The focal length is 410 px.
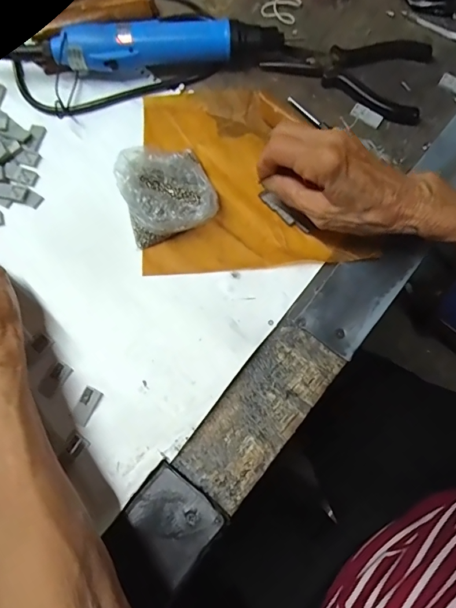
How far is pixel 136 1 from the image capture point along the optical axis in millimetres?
423

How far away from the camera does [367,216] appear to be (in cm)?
28.5

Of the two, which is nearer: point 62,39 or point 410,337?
point 62,39

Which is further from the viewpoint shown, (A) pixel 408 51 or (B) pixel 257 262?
(A) pixel 408 51

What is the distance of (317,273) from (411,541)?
21.3 centimetres

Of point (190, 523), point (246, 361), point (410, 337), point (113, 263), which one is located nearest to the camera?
point (190, 523)

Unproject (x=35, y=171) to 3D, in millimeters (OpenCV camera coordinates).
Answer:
(-176, -121, 378)

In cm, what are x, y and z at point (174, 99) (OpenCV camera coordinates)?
(-5.1, -19.5, 39.6)

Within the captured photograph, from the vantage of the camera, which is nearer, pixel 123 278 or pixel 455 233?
pixel 455 233

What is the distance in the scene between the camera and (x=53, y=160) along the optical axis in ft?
1.259

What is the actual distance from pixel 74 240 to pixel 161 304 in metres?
0.101

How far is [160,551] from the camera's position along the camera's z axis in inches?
10.74

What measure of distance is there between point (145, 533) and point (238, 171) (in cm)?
29.5

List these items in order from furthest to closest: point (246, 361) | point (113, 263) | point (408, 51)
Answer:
1. point (408, 51)
2. point (113, 263)
3. point (246, 361)

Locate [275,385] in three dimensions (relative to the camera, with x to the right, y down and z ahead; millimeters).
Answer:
(36, 62, 316)

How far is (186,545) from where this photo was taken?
27.4 centimetres

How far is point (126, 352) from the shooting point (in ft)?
1.058

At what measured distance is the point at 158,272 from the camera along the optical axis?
344mm

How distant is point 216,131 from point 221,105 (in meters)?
0.029

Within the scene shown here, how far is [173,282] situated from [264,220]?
95 millimetres

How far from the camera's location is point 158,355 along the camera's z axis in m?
0.319

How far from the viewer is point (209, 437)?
0.305 meters

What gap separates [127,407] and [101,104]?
29.1 centimetres
